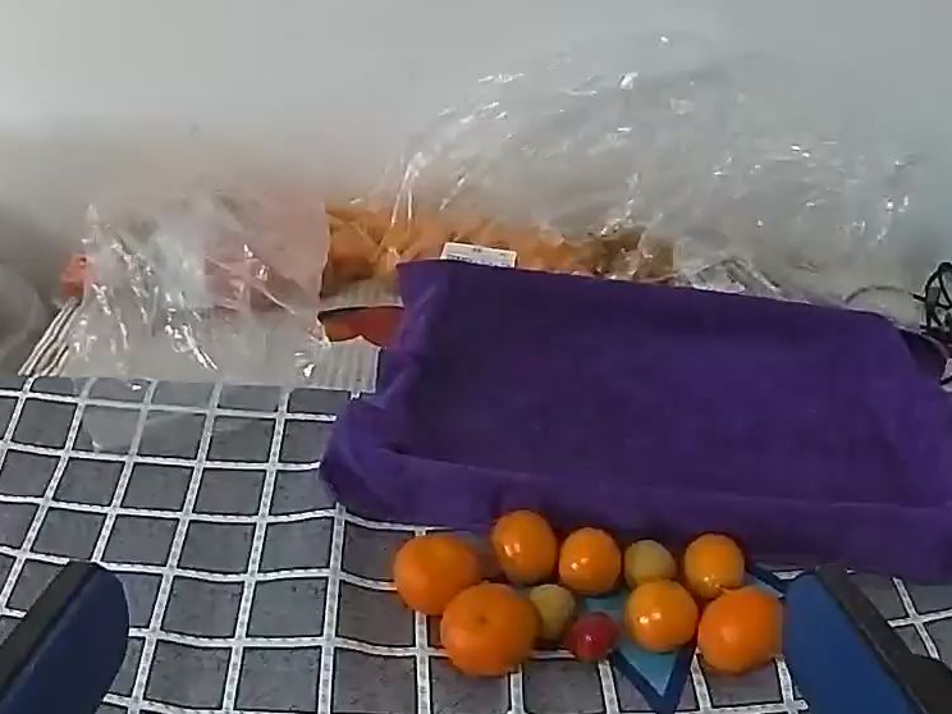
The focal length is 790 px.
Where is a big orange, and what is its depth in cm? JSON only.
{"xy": [485, 626], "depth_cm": 31.7}
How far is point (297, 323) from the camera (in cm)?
48.1
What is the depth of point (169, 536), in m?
0.385
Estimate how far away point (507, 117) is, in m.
0.589
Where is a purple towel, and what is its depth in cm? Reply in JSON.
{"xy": [621, 406], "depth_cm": 48.1}
